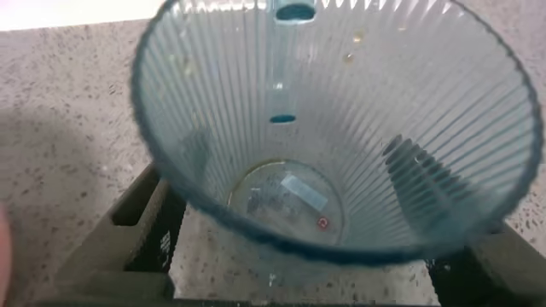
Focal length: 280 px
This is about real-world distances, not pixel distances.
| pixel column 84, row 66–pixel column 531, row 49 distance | 36cm |
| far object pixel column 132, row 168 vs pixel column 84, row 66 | Pixel column 84, row 66 |
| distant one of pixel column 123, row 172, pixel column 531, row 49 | Pixel column 531, row 49 |
